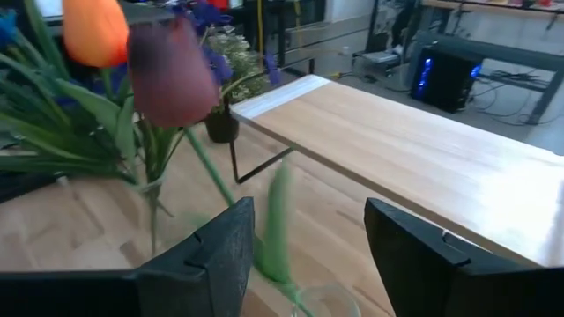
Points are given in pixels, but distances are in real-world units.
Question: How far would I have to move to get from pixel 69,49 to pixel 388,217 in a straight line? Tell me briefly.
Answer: Best guess: 8.0in.

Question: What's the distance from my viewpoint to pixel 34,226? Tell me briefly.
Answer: Roughly 16.4in from the viewpoint.

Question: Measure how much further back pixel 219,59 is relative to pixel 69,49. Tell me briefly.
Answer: 2.7in behind.

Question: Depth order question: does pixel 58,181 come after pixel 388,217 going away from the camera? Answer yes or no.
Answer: Yes

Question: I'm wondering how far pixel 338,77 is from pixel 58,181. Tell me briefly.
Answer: Just about 120.8in.

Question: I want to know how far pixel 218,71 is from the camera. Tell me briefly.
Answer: Its depth is about 9.4in.

